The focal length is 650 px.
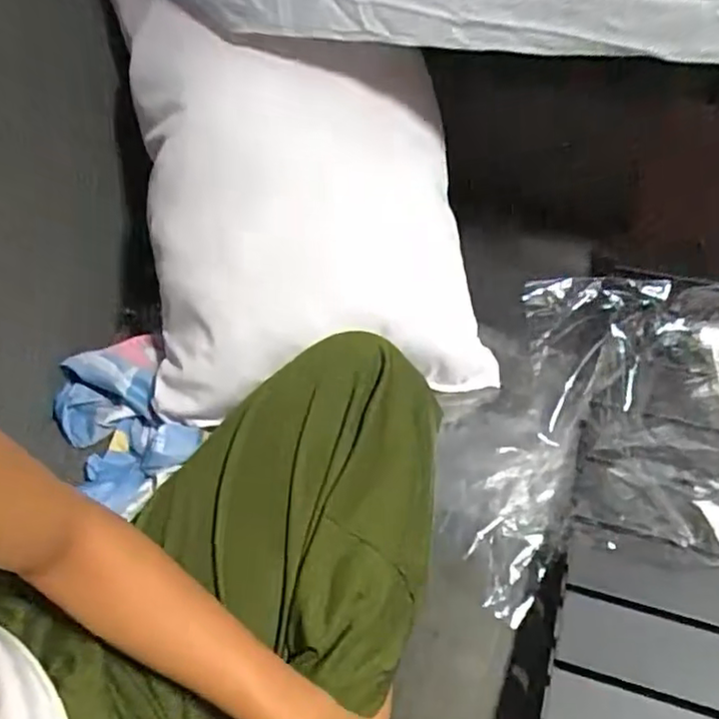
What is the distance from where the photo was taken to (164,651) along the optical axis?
384mm

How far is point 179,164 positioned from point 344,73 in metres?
0.167

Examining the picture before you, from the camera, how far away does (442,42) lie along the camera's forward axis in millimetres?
532

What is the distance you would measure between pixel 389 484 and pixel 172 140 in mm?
346

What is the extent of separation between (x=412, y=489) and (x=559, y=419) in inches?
6.97

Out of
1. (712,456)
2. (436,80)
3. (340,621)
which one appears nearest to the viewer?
(340,621)

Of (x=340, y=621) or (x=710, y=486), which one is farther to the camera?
(x=710, y=486)

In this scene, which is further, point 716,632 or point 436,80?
point 436,80

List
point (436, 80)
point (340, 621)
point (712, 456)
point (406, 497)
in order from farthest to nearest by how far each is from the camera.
point (436, 80), point (712, 456), point (406, 497), point (340, 621)

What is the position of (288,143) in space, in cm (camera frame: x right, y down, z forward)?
(-6.5, -19.4, 59.8)

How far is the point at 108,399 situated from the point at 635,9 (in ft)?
1.836

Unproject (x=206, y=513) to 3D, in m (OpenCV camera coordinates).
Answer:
(-0.124, 0.125, 0.511)

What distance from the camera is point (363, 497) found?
0.463m

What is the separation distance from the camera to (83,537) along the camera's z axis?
370 millimetres

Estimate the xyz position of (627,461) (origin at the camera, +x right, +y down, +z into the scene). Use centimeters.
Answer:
(22.6, 8.7, 54.8)

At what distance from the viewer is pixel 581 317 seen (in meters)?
0.609

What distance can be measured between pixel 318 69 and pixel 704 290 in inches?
16.05

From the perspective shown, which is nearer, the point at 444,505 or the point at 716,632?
the point at 716,632

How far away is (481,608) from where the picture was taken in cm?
51.6

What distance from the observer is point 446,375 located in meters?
0.620

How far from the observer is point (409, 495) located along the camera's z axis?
0.486 metres

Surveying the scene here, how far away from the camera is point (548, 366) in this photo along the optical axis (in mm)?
612
